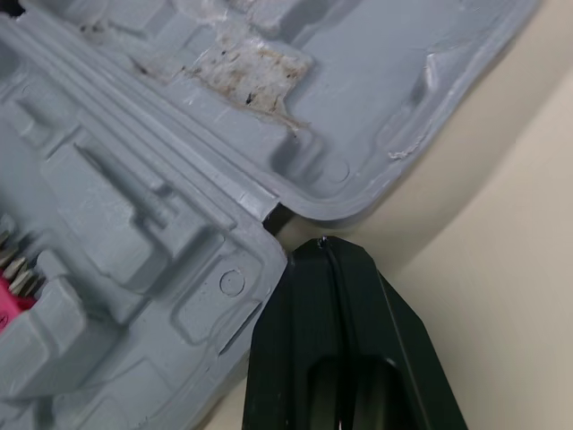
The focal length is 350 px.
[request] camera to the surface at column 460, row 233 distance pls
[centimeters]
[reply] 9.9 cm
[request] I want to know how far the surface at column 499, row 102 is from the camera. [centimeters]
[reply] 10.8 cm
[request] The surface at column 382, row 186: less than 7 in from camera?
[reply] yes
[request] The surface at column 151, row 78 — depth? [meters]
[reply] 0.129 m
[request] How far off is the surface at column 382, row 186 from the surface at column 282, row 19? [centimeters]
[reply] 7.5 cm
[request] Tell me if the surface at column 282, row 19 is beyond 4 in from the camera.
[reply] yes
